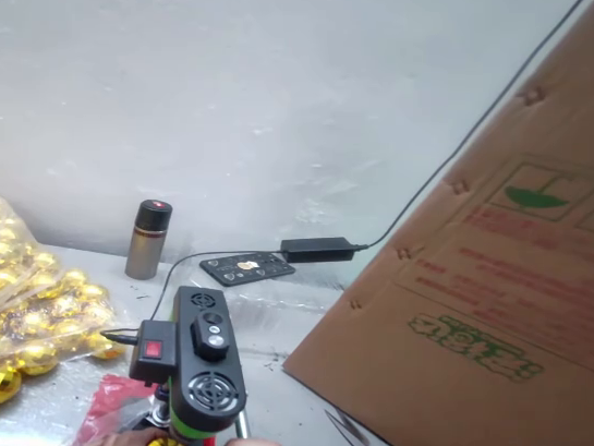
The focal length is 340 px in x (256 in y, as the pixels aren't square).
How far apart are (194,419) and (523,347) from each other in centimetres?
33.4

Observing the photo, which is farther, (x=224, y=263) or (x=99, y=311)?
(x=224, y=263)

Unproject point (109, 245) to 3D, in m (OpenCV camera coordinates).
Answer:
(-0.425, 0.063, 0.714)

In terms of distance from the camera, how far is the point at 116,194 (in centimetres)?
64.5

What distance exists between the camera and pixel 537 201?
0.37 meters

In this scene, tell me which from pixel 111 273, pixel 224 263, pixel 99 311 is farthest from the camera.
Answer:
pixel 111 273

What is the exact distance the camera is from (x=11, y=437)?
10.25 inches

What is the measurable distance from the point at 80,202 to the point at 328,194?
52.8 centimetres

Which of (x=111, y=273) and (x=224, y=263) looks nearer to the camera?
(x=224, y=263)

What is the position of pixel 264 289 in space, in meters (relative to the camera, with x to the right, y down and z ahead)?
(-0.047, 0.136, 0.535)

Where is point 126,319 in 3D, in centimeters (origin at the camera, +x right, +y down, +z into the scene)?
(-23.7, 18.5, 43.6)

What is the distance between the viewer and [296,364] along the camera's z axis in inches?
20.02

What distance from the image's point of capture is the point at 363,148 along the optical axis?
2.504 feet

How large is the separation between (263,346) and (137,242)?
0.33 meters

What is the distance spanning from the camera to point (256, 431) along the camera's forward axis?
1.353 feet

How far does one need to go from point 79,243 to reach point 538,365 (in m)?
0.78

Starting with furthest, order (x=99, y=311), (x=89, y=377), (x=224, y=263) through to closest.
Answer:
1. (x=224, y=263)
2. (x=99, y=311)
3. (x=89, y=377)

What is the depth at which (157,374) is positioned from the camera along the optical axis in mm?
231

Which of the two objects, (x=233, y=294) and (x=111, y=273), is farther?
(x=111, y=273)

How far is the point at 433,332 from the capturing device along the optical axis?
1.398 feet

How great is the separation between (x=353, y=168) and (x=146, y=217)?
0.44 meters

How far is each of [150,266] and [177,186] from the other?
218 millimetres

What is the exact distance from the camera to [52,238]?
0.67 meters
